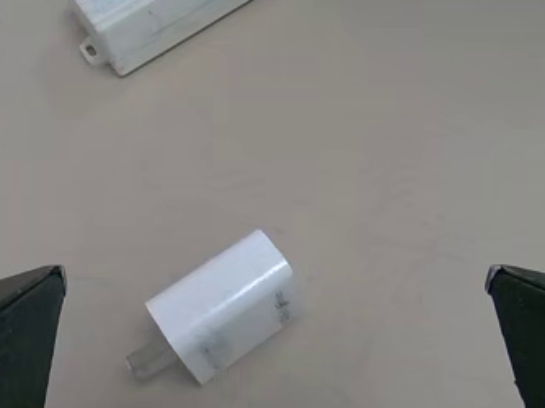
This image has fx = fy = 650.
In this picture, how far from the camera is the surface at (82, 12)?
About 30 centimeters.

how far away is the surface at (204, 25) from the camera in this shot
About 32 centimeters.

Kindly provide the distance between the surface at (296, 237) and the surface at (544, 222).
About 9 centimeters.

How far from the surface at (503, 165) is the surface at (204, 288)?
About 12 centimeters.

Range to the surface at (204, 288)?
About 21 centimeters.

